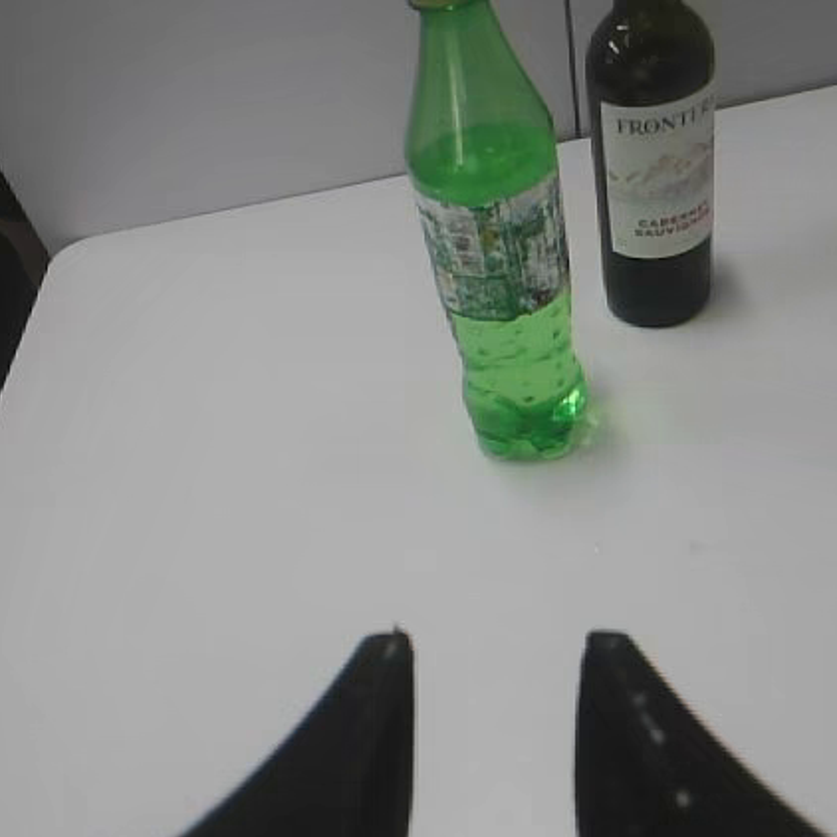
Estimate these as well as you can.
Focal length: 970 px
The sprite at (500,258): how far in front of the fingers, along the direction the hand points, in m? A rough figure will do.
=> ~0.31m
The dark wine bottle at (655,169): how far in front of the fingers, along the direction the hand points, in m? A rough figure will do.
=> ~0.39m
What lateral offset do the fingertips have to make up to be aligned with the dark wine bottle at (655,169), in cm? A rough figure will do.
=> Right: 8cm
